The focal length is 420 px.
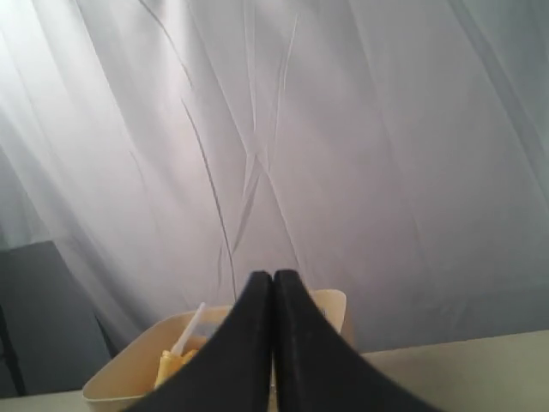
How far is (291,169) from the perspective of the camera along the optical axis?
0.85 meters

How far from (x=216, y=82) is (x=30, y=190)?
606 mm

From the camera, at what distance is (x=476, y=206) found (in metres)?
0.75

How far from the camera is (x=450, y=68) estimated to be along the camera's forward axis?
28.08 inches

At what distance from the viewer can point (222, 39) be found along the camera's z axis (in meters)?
0.84

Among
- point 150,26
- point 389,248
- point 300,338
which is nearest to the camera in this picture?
point 300,338

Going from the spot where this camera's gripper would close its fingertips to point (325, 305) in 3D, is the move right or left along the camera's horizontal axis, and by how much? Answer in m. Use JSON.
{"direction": "right", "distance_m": 0.087}

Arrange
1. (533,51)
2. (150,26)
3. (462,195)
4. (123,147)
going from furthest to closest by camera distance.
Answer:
(123,147) > (150,26) > (462,195) > (533,51)

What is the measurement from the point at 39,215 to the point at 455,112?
40.11 inches

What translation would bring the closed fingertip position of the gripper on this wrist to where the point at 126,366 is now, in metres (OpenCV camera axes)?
(-0.234, 0.254, 0.562)

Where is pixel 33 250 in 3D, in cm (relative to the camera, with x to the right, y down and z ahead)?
(-64.5, 16.8, 115.2)

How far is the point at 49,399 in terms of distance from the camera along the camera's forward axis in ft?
3.12

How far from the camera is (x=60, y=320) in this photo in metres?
1.18

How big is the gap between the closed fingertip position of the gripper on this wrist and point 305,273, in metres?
0.79

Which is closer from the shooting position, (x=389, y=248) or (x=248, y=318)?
(x=248, y=318)

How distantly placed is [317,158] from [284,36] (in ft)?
0.78

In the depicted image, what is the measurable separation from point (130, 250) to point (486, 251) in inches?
30.72

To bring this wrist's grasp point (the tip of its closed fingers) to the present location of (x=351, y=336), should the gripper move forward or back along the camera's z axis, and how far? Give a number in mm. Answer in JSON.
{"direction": "forward", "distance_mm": 505}

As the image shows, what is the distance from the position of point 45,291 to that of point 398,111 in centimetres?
103.7

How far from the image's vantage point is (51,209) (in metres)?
1.09

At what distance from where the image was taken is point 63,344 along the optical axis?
120.0 cm

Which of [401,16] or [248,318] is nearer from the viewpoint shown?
[248,318]

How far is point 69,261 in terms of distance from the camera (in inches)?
44.01

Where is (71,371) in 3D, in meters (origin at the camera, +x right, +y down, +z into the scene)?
(-0.571, 0.520, 1.212)

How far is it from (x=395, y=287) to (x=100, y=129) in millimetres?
731

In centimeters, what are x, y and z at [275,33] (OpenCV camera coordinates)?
(0.5, -29.1, 79.7)
